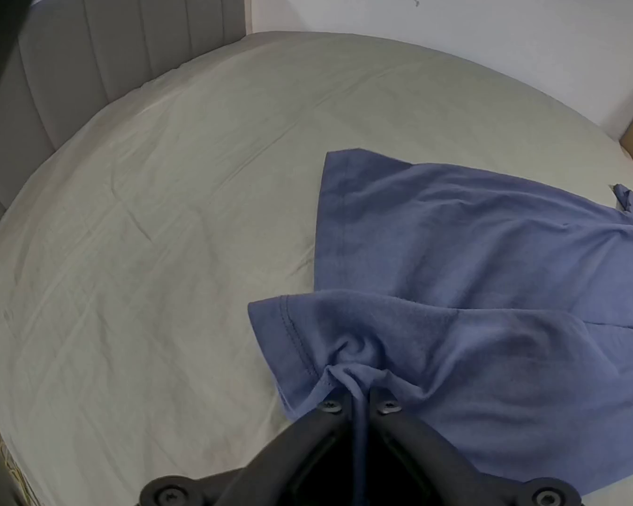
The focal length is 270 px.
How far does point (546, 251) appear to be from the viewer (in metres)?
0.166

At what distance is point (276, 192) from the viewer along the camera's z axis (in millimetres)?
214

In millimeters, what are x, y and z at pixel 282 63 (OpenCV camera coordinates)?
(-83, -378, 448)

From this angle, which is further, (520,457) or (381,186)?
(381,186)

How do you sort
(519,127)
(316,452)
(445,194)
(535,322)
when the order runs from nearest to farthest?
(316,452)
(535,322)
(445,194)
(519,127)

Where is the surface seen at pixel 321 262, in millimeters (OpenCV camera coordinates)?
(3, 6, 171)

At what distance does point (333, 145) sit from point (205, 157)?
5.17 inches

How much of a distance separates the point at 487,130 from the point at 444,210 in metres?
0.224

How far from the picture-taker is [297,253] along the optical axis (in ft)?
0.587

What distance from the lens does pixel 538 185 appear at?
0.215 m

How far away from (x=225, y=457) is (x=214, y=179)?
214mm

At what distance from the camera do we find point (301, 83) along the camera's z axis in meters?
0.365

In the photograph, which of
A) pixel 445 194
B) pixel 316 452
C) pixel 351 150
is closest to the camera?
pixel 316 452

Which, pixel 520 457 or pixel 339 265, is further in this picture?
pixel 339 265

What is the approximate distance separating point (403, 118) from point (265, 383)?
0.319 meters

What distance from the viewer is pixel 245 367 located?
0.137m

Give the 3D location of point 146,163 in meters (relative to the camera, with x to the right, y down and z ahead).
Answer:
(-0.196, -0.103, 0.258)

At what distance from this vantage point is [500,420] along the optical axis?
99 mm

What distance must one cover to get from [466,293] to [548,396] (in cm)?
8.7

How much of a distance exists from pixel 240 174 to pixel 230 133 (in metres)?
0.084

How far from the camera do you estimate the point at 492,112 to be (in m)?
0.343

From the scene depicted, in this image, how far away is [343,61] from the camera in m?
0.455

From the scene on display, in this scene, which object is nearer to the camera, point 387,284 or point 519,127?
point 387,284
